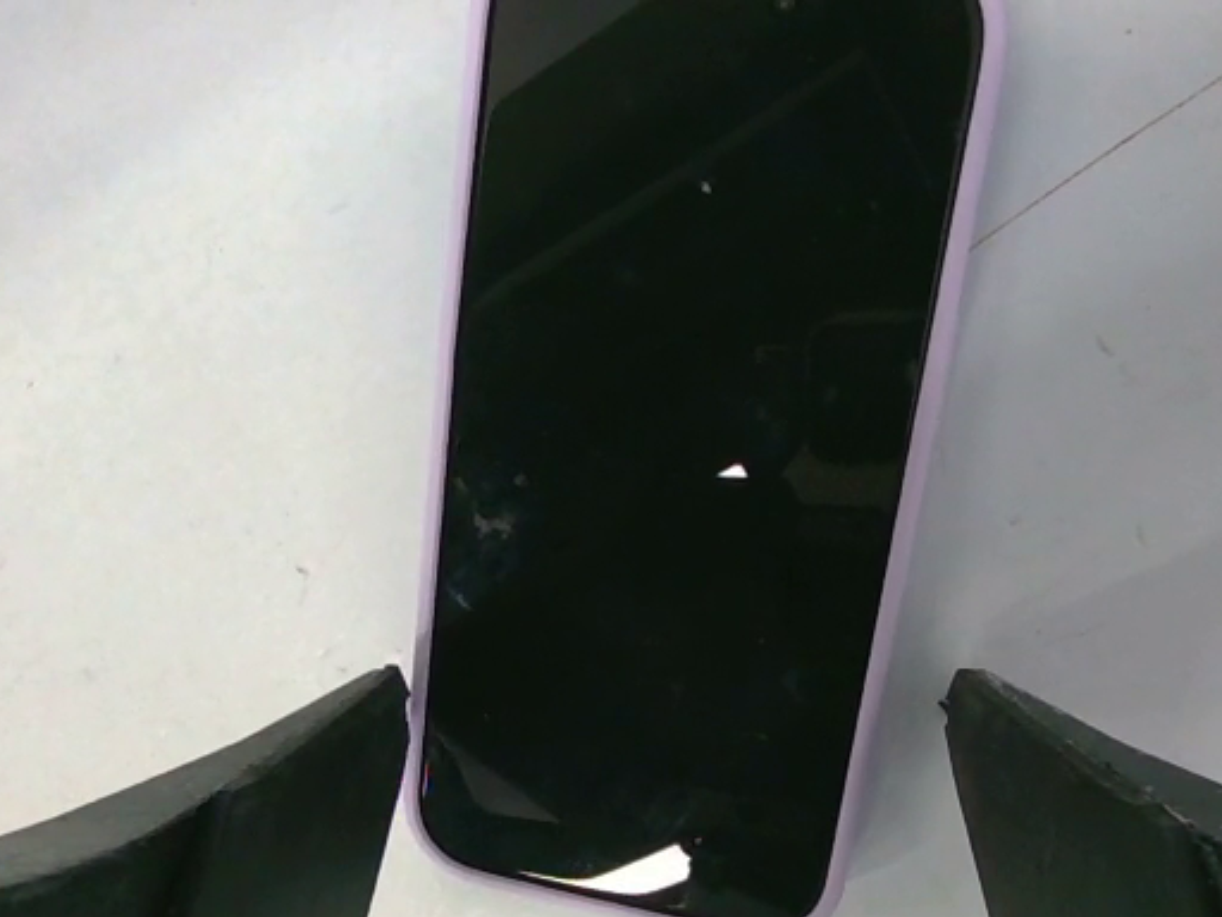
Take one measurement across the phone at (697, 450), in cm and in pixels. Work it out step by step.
Physical span ≈ 7.4 cm
Edges: (447, 427), (924, 472)
Span in pixels = √((924 - 447)² + (472 - 427)²) = 479 px
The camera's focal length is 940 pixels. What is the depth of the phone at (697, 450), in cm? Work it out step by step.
Depth = focal length · physical span / span in pixels = 940 · 7.4 / 479 = 14.5 cm
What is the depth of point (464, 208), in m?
0.14
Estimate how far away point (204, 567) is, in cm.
16.9
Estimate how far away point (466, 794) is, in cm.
16.0
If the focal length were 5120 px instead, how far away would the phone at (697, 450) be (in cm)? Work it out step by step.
Depth = focal length · physical span / span in pixels = 5120 · 7.4 / 479 = 79.1 cm
